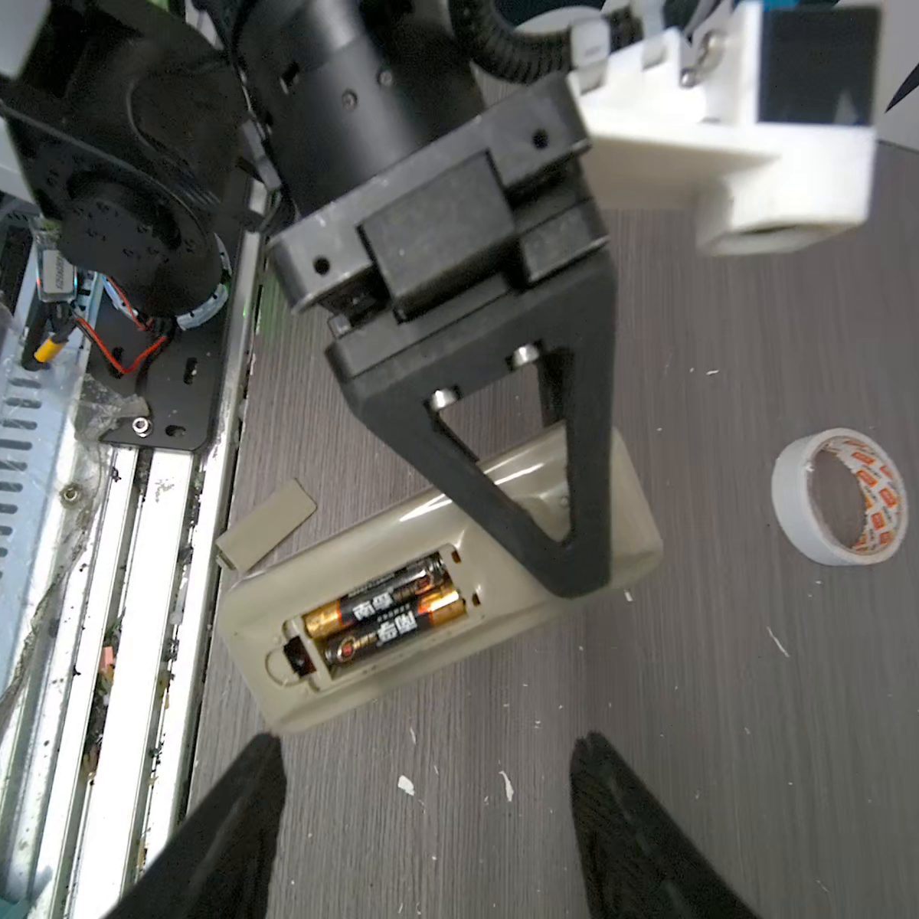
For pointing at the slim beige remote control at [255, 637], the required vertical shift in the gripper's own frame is down.
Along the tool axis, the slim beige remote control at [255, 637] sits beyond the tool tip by 2 in.
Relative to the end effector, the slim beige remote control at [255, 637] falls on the left.
